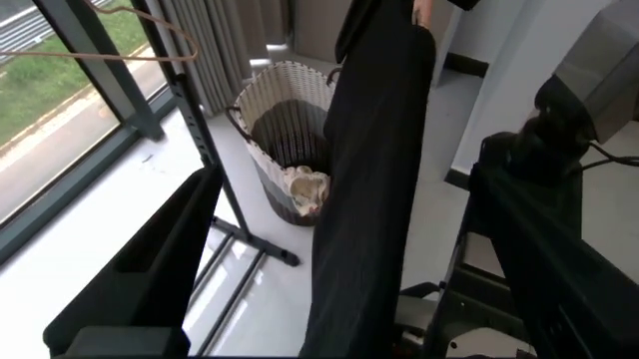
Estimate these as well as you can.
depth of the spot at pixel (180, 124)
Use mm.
Approximately 1536mm.
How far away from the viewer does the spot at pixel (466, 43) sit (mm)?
1655mm or so.
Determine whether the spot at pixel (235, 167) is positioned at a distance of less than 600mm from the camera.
no
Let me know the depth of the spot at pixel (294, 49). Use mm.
That's 1885mm.
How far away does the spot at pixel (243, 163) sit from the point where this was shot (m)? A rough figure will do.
I'd estimate 1.42m.
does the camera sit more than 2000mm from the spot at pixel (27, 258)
no
